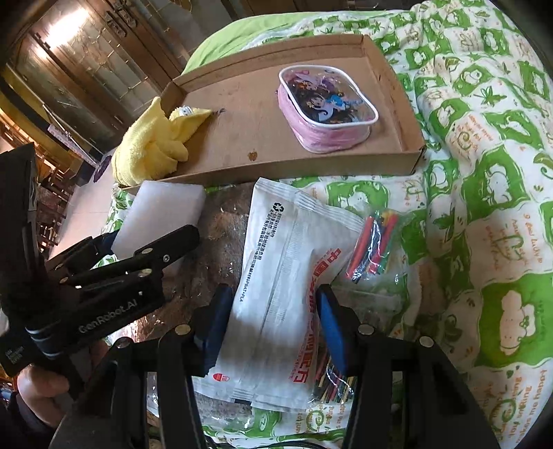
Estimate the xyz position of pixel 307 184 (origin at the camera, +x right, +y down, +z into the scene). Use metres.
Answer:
(0.026, -0.037, 0.158)

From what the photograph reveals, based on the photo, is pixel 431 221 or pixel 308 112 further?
pixel 308 112

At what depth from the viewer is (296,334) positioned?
9.4 centimetres

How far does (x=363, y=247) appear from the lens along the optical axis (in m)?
0.124

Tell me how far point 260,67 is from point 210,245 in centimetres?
25.1

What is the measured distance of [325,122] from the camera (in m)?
0.142

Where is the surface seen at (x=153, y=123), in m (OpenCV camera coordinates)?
(-0.119, -0.109, 0.166)

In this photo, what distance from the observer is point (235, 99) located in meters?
0.223

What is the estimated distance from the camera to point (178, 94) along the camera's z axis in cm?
26.1

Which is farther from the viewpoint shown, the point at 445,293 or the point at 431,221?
the point at 431,221

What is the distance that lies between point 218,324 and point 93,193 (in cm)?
221.3

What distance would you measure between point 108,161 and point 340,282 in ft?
7.509

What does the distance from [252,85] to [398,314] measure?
28.3 cm

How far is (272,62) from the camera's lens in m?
0.222

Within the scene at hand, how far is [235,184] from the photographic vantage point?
18.0cm

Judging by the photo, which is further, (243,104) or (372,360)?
(243,104)

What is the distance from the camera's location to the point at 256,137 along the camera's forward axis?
7.59 inches
